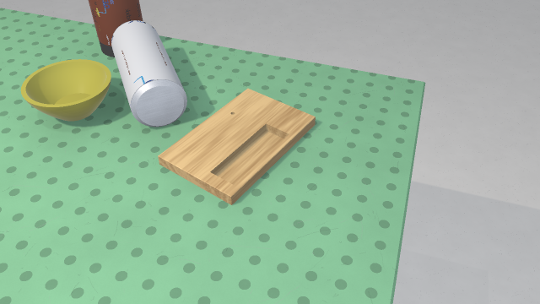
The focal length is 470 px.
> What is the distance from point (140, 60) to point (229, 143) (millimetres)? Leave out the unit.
123
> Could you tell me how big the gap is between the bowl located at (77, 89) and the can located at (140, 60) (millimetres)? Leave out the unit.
10
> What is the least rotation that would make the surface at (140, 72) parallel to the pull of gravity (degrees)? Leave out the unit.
69
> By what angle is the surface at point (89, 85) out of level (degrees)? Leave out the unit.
52
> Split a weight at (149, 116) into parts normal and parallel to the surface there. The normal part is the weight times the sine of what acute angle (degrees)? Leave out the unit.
0
